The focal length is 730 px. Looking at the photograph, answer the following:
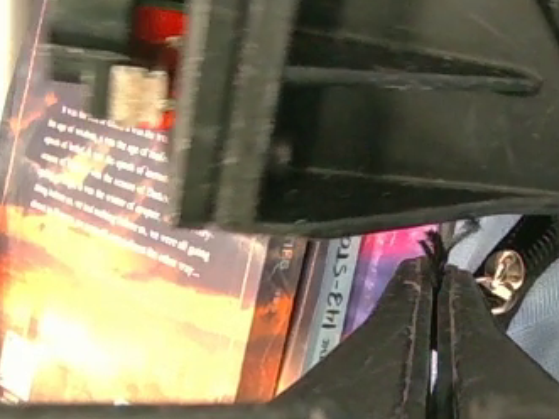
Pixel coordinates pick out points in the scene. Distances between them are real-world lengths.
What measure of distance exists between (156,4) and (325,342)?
16.2 centimetres

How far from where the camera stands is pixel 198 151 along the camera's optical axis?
0.097m

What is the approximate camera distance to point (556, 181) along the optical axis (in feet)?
0.418

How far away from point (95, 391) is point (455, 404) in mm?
218

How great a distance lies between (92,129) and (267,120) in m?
0.199

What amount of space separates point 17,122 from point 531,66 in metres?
0.247

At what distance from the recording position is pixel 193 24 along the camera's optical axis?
0.091 m

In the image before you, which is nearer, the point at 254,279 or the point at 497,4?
the point at 497,4

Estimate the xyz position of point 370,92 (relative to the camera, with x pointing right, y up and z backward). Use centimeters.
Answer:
(1.4, 1.8, -11.2)

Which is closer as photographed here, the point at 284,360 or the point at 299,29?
the point at 299,29

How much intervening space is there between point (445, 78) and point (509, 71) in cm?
1.3

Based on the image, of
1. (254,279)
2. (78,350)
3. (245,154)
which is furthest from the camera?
(78,350)

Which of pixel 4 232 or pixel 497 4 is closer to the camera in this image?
pixel 497 4

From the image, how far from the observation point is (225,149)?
9.9cm

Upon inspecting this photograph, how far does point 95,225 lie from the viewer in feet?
0.920

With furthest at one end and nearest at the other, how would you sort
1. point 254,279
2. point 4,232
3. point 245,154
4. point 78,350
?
point 4,232 → point 78,350 → point 254,279 → point 245,154

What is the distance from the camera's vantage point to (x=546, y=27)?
11.2cm

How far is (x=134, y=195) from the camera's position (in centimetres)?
26.7

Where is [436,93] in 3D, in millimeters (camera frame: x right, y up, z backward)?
(25, 18, -114)

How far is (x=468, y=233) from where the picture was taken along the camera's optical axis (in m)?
0.171

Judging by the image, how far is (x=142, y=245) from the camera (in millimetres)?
262

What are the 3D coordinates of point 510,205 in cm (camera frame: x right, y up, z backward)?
(4.0, 0.1, -12.4)
